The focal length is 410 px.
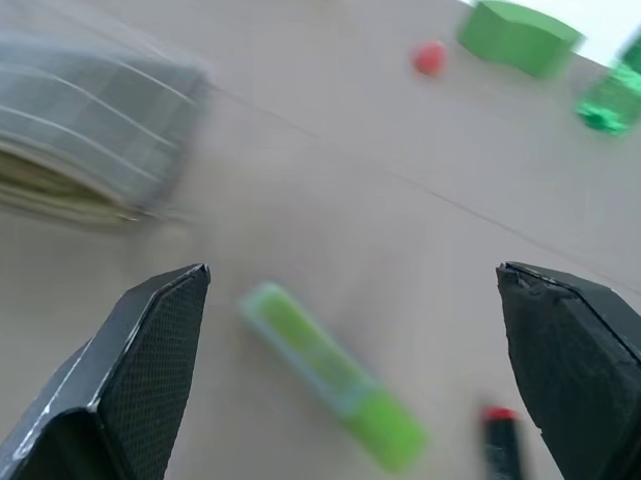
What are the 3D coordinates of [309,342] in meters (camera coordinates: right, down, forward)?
(-0.006, 0.053, 0.209)

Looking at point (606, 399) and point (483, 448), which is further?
point (483, 448)

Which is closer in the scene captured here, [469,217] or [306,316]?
[306,316]

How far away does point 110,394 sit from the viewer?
0.057 meters

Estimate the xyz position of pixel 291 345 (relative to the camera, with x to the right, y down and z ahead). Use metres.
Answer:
(-0.014, 0.053, 0.207)

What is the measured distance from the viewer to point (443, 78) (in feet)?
1.462

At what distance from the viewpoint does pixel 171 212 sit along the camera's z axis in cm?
24.1

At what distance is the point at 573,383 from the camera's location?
69 mm

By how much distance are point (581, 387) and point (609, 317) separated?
12 millimetres

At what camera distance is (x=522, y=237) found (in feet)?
1.034

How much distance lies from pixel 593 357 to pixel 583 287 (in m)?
0.015

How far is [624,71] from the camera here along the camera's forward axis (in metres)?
0.425

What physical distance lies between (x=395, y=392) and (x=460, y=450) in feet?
0.129

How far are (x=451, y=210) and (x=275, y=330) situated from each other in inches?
6.92

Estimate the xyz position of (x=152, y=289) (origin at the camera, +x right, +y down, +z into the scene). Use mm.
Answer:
(-31, 9, 75)

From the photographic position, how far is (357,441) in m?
0.186

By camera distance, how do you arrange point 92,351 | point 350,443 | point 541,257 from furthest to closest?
point 541,257
point 350,443
point 92,351

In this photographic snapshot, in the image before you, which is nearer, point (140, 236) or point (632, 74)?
point (140, 236)

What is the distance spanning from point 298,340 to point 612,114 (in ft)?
1.511

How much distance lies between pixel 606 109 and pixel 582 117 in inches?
0.92

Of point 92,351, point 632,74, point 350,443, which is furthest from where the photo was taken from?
point 632,74

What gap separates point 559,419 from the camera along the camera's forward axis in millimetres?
73

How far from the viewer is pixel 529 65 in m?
0.504
